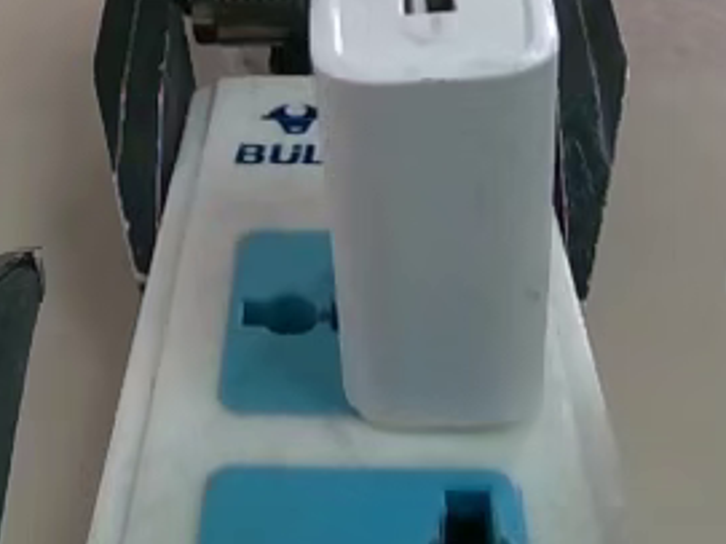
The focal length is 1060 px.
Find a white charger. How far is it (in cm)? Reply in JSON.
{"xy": [432, 6], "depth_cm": 11.4}
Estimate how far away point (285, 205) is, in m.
0.161
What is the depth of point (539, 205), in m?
0.108
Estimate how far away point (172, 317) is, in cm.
14.3
